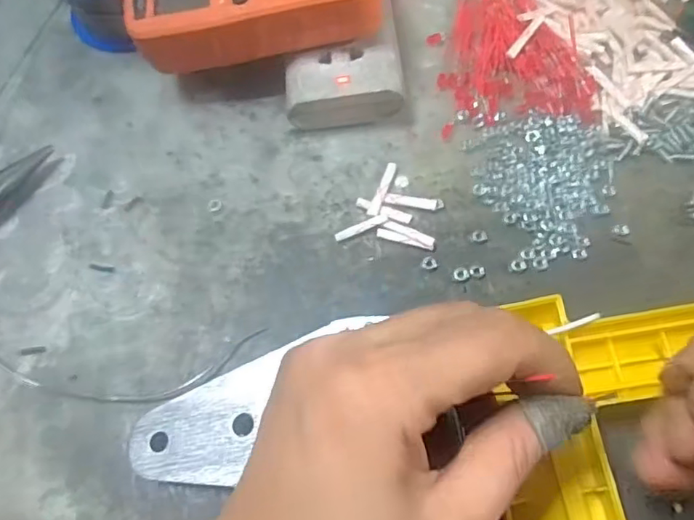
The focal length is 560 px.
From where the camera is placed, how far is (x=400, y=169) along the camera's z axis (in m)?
0.30

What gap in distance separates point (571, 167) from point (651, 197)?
0.04 meters

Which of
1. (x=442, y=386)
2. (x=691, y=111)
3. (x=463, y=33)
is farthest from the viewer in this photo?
(x=463, y=33)

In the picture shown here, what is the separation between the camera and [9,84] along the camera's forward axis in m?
0.33

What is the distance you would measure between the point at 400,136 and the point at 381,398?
203mm

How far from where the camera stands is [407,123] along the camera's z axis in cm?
31.3

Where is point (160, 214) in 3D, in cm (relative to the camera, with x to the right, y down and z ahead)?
(-9.7, -2.4, 29.6)

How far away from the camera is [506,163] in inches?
11.62

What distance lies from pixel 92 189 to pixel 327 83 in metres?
0.14

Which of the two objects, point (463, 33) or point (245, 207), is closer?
point (245, 207)

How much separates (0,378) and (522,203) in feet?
0.86

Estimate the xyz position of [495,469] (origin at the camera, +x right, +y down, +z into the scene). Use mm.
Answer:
(40, 56, 153)

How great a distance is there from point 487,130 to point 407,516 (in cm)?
22.2

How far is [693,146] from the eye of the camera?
293 mm

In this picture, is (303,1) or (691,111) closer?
(303,1)

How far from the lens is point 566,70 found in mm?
307

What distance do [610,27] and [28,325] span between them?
13.93 inches

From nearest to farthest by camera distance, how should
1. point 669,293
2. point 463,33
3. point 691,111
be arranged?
point 669,293, point 691,111, point 463,33

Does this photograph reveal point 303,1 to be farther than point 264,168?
No

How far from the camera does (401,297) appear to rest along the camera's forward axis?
0.27 m

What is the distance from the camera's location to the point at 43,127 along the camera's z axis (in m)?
0.32

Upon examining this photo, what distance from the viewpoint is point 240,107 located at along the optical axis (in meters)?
0.32

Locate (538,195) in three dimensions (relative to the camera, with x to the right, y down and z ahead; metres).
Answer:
(0.098, -0.034, 0.286)
